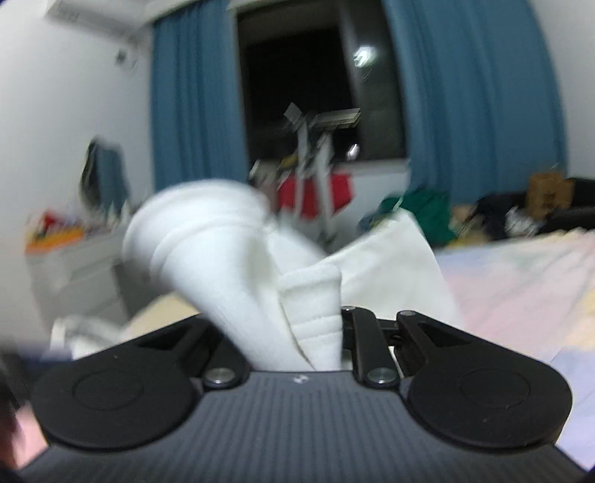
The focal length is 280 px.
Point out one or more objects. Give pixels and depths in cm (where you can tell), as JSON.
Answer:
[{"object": "bed", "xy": [521, 282], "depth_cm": 43.9}, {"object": "drying rack", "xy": [312, 156], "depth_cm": 128.2}, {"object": "white garment", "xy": [230, 260]}]

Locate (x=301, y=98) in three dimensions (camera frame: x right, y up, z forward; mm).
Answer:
(-6, 1063, 2001)

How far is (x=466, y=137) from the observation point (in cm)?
152.1

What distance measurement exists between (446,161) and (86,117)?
2.44 metres

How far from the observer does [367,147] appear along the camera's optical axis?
6.182 feet

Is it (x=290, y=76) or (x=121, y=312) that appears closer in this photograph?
(x=121, y=312)

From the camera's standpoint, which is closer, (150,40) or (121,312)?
(121,312)

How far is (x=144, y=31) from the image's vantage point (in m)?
1.72

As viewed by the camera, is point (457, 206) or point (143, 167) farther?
point (143, 167)

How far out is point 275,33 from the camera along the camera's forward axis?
6.132ft

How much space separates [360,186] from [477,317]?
1.51 meters

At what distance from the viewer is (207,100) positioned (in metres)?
1.86

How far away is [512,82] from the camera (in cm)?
131.9

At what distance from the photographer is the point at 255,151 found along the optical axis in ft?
7.21

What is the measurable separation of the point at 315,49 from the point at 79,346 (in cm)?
228.2

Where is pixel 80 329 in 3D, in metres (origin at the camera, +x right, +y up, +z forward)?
(-0.402, -0.175, 0.357)

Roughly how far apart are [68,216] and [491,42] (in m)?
2.94

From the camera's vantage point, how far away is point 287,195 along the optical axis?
58.71 inches
